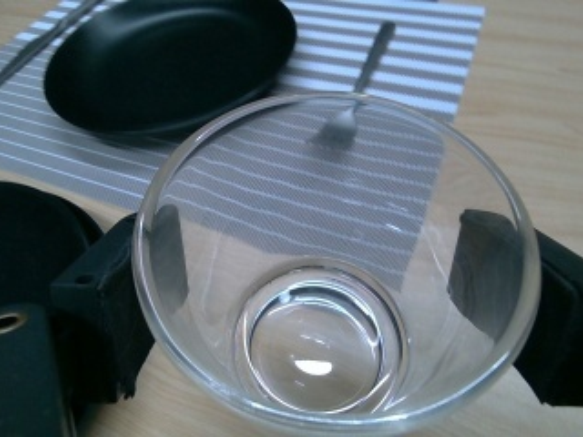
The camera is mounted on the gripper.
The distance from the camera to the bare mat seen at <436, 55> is 32.7 cm.
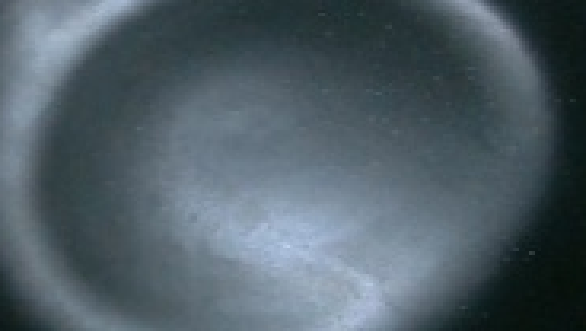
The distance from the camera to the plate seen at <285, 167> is 20.1 cm.
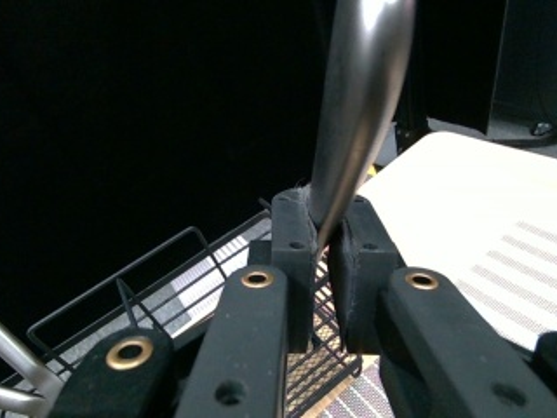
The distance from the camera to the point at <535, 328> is 27.4 cm.
